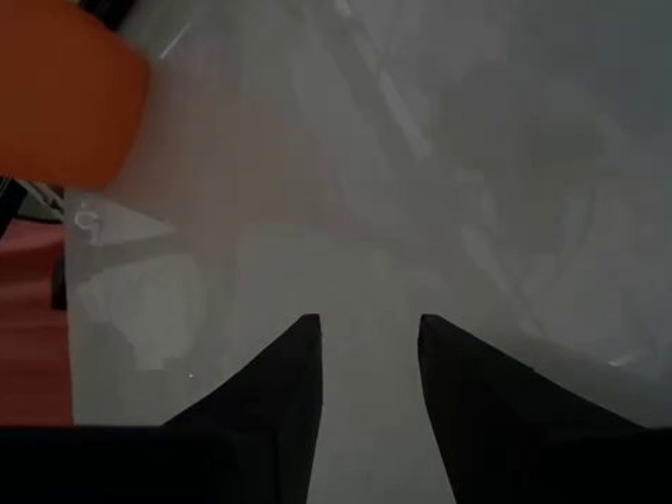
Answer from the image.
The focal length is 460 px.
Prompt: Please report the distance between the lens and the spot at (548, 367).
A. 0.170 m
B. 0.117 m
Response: B.

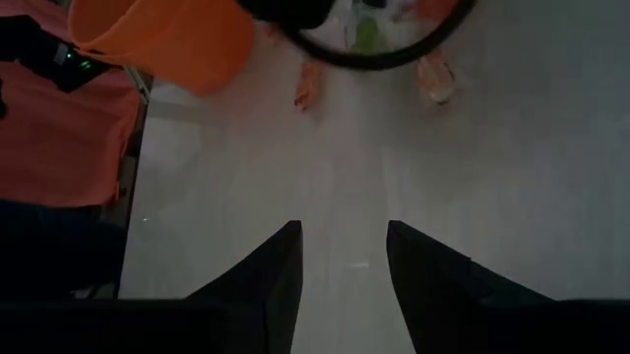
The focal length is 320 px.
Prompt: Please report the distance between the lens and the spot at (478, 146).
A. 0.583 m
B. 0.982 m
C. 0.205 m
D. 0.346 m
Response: C.

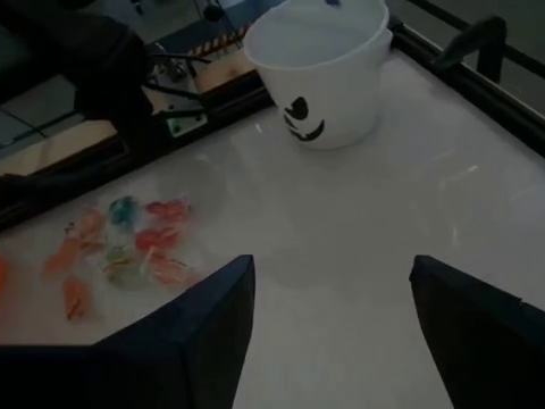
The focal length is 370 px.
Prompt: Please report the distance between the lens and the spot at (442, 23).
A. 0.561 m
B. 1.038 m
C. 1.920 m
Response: C.

